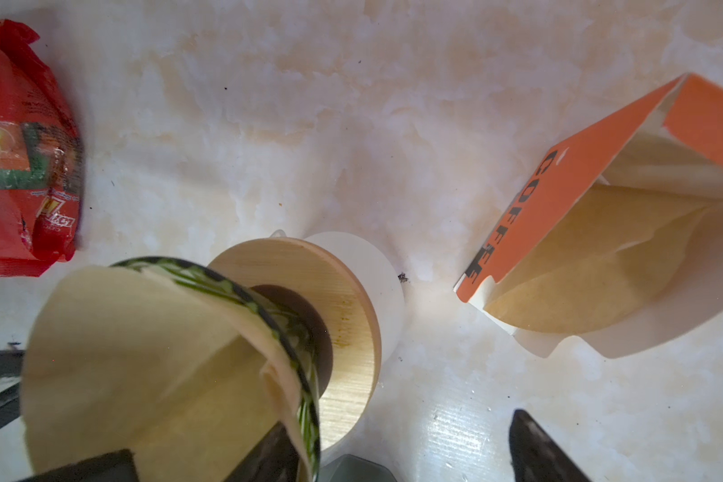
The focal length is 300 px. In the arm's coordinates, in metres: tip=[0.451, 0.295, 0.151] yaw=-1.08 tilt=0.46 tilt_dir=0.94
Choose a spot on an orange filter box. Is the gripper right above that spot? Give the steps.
Orange filter box: at (692, 141)
Spot straight below the gripper: (436, 318)
Error right in the image ≈ 0.087 m
Error up in the image ≈ 0.083 m
Image right, in the arm's axes = (cos(yaw), sin(yaw)) = (cos(-1.08), sin(-1.08)) = (0.471, -0.882)
Image up, in the arm's axes = (-sin(yaw), cos(yaw)) = (0.882, 0.471)
Move = error right * image right + error up * image up = 0.087 * (0.471, -0.882) + 0.083 * (0.882, 0.471) = (0.114, -0.038) m
Goal = tip + move = (0.451, 0.295) + (0.114, -0.038) = (0.565, 0.257) m
Distance to move = sqrt(0.114^2 + (-0.038)^2) = 0.120 m
Lined up (within 0.02 m)? 0.120 >= 0.02, so no
